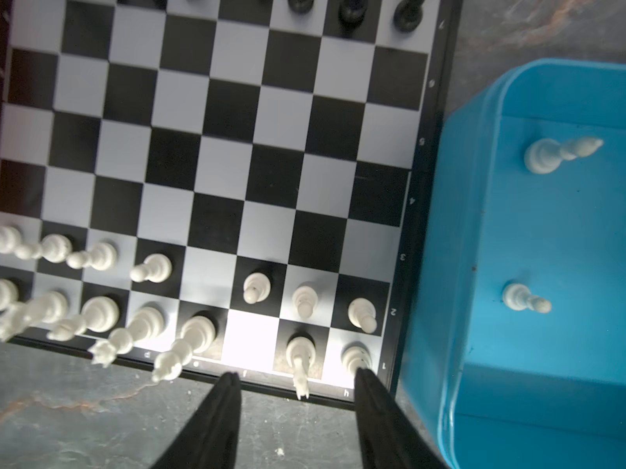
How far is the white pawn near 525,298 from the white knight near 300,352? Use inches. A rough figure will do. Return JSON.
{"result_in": 6}

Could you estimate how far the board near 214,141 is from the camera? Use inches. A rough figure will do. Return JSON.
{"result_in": 6}

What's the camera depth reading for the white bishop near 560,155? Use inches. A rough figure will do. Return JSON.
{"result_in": 6}

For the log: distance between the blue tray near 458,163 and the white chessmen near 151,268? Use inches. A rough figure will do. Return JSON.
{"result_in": 7}

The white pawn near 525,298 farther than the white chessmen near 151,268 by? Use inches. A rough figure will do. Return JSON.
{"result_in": 1}

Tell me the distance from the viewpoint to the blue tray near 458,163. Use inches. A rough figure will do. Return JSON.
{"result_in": 5}

